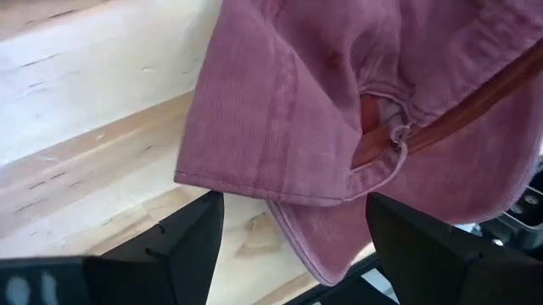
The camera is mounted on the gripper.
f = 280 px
1. Of the maroon hat at (366, 96) or the brim at (461, 180), which would a right-moving sweep hit last?
The brim
2. Which of the brim at (461, 180) or the maroon hat at (366, 96) has the larger y coordinate if y increases downward in the image?
The brim
3. Which object has less sideways clearance from the picture's right border, the maroon hat at (366, 96) or the brim at (461, 180)?
The brim
